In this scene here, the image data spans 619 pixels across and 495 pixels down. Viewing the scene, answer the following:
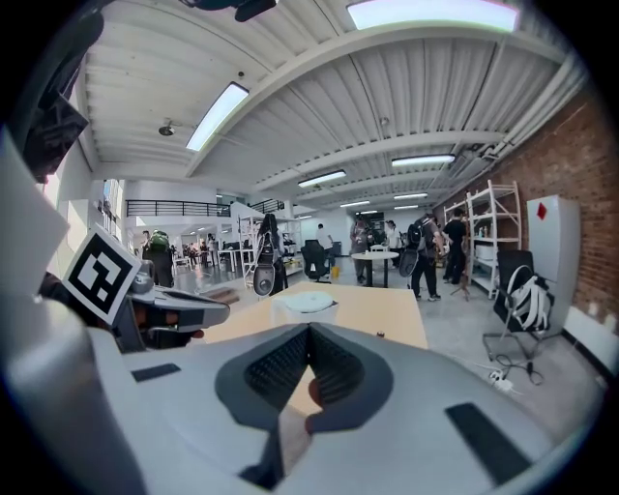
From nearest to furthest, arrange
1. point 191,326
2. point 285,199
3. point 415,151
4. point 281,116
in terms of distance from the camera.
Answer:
point 191,326
point 281,116
point 415,151
point 285,199

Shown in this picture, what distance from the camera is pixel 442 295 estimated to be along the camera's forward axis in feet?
6.955

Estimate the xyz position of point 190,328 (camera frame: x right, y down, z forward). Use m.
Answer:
(-0.142, 0.093, 0.130)

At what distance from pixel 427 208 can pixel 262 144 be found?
19.527 ft

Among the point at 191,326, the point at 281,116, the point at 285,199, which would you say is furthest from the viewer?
the point at 285,199

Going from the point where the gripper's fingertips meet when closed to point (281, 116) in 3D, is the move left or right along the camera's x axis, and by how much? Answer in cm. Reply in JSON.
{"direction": "left", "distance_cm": 38.5}

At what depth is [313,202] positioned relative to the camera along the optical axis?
529.1 cm

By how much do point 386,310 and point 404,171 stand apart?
4298 mm

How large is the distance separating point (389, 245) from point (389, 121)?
3498mm

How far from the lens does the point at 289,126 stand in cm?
176.8

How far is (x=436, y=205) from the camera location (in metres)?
4.633

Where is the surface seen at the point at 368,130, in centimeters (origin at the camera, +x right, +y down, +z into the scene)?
(92.4, -194.0, 189.9)

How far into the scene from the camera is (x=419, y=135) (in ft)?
5.846

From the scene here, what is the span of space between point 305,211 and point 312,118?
12.322 feet

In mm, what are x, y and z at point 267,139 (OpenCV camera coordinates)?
(-716, -1803, 2021)

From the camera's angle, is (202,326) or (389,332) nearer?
(202,326)

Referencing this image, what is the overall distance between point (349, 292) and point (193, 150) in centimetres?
311.6

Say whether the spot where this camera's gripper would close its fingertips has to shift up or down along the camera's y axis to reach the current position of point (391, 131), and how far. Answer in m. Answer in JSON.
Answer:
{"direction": "up", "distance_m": 2.025}

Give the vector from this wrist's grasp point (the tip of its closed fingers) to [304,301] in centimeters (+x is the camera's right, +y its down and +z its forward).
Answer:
(-1.2, 9.4, 29.4)

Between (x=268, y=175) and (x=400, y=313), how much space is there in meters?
3.859

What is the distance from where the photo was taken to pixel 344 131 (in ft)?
6.485

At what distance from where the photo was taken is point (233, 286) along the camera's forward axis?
3.507 metres

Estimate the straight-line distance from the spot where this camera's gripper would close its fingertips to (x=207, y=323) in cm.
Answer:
13.9

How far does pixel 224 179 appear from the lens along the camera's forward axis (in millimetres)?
3104

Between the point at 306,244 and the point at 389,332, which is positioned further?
the point at 306,244

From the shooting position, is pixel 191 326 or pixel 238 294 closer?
pixel 191 326

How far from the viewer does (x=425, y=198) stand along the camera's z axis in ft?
14.961
